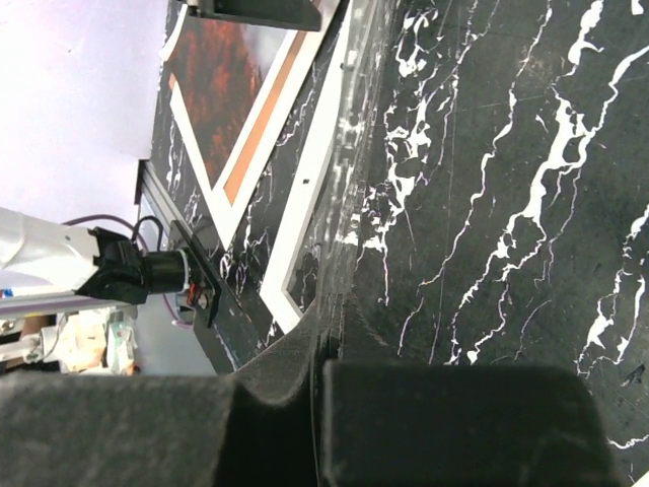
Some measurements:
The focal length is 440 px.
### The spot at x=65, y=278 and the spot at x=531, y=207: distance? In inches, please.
Roughly 20.6in

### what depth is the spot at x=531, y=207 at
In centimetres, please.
Roughly 23.1cm

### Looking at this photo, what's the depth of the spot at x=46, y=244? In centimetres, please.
Roughly 51.0cm

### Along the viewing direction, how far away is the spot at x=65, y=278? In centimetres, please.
Roughly 54.0cm

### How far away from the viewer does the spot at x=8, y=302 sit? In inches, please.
Roughly 33.3in

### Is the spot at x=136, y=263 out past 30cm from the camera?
Yep

